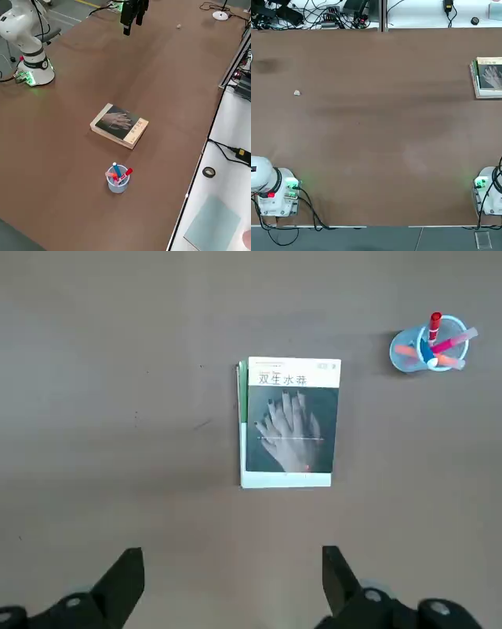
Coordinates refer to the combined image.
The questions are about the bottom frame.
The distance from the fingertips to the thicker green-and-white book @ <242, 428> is 17 inches.
